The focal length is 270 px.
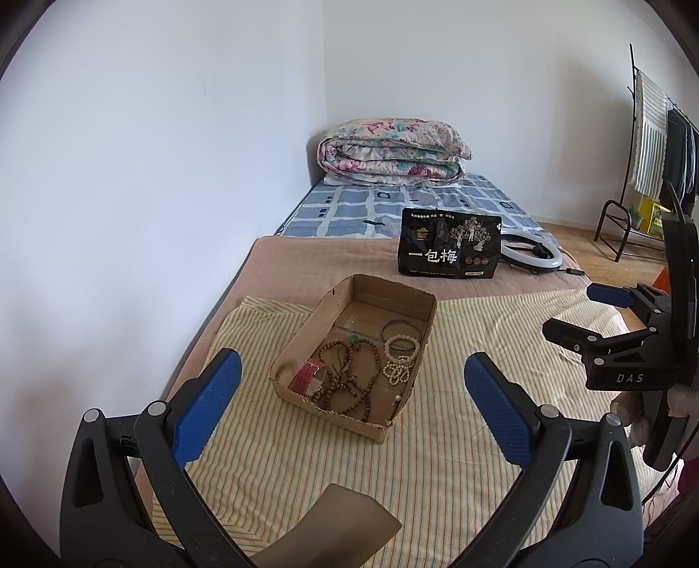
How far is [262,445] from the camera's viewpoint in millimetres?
293

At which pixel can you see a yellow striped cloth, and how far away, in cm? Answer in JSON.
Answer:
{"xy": [459, 437], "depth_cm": 28.9}

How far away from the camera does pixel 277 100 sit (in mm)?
747

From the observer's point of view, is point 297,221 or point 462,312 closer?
point 462,312

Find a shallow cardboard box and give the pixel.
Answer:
(419,344)

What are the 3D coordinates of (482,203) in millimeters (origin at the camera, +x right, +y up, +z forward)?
(592, 323, 1074)

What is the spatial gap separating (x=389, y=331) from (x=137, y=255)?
42.8cm

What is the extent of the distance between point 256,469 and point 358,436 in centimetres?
14.1

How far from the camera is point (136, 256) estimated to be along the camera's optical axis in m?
0.307

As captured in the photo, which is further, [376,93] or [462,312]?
[376,93]

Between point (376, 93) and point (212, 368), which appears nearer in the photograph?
point (212, 368)

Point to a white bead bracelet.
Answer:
[400, 360]

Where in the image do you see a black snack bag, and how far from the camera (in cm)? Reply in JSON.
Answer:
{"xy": [450, 249], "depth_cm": 56.2}

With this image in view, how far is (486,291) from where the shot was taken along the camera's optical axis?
0.544 metres

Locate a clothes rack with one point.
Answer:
[631, 131]

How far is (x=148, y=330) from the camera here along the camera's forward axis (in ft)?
1.094

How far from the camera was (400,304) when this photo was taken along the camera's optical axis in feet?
1.581

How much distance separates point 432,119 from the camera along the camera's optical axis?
56.35 inches

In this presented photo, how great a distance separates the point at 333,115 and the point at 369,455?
5.638 ft

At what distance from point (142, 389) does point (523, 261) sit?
0.844 meters

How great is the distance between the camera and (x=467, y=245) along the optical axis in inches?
21.92

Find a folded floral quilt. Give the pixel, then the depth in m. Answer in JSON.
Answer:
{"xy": [393, 150], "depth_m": 1.155}

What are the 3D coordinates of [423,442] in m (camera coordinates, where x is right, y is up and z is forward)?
(0.095, -0.215, 0.290)
